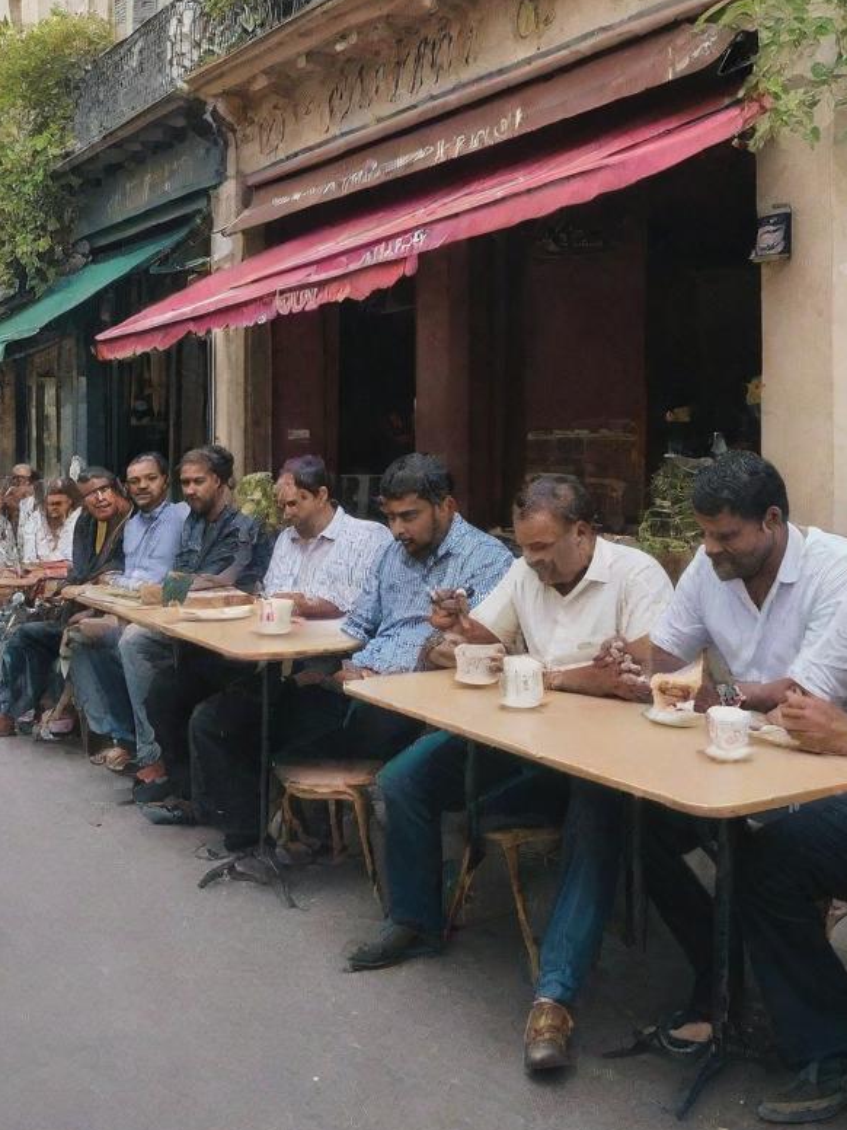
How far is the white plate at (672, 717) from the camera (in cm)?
373.0
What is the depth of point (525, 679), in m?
3.969
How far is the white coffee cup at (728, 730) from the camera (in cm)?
328.1
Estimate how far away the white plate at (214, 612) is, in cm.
577.3
